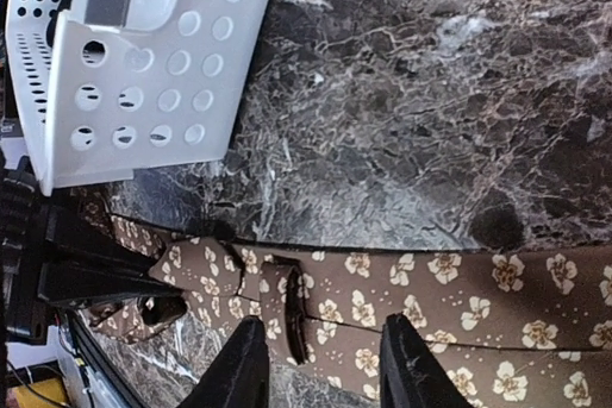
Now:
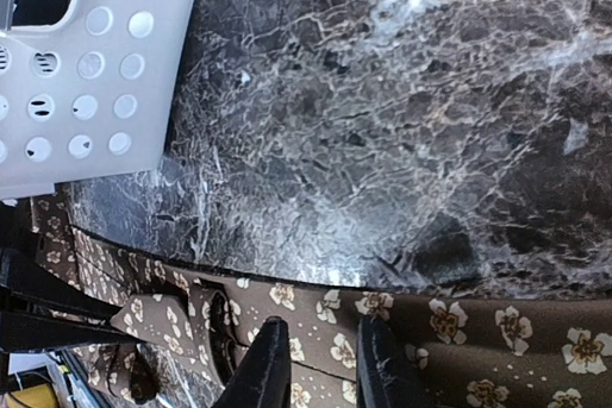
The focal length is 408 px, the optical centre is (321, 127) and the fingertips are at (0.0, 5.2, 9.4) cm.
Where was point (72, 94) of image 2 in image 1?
[159, 88]
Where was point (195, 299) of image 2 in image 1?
[270, 275]
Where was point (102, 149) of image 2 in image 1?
[179, 139]
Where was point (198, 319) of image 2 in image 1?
[272, 294]
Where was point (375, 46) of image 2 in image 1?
[440, 57]
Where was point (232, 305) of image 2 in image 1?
[305, 278]
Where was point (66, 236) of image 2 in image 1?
[104, 220]
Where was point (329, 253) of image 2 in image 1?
[395, 227]
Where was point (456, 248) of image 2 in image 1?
[504, 216]
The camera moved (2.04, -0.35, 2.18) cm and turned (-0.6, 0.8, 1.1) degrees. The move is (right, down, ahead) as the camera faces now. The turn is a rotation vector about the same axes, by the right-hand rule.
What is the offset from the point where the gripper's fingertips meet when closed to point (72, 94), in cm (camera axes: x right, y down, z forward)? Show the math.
Match in image 1: (159, 88)
Lens distortion: too large to triangulate
Depth: about 11.4 cm
Right of the camera: about -8.0 cm
Down from the camera: about -1.0 cm
Offset = (right, down, depth) - fingertips = (-8.0, -1.0, 11.4) - (0.0, 5.2, 9.4) = (-8.0, -6.2, 2.0) cm
Between the fingers? no
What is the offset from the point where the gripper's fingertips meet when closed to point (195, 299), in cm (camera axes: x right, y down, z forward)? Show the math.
Match in image 1: (270, 275)
Lens distortion: too large to triangulate
Depth: about 13.6 cm
Right of the camera: about -4.6 cm
Down from the camera: about 6.3 cm
Offset = (right, down, depth) - fingertips = (-4.6, 6.3, 13.6) - (0.0, 5.2, 9.4) = (-4.6, 1.1, 4.2) cm
Between the fingers? no
